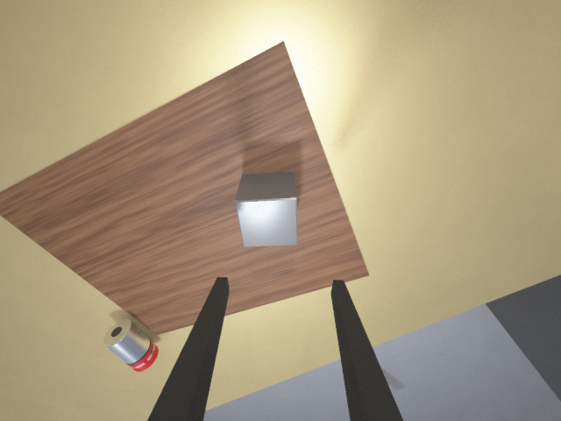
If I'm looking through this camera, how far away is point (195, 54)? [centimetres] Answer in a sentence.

The depth of point (195, 54) is 15.3 centimetres.

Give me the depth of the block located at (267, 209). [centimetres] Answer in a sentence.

Looking through the camera, the block located at (267, 209) is about 16.6 centimetres away.

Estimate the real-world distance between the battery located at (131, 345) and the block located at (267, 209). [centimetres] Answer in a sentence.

The battery located at (131, 345) and the block located at (267, 209) sit about 25.4 centimetres from each other.

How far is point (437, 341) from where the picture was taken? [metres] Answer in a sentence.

The distance between the lens and point (437, 341) is 1.471 metres.

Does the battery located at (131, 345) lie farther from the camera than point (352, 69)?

Yes

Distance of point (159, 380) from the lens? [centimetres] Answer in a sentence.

Measured from the camera, point (159, 380) is 39.8 centimetres away.

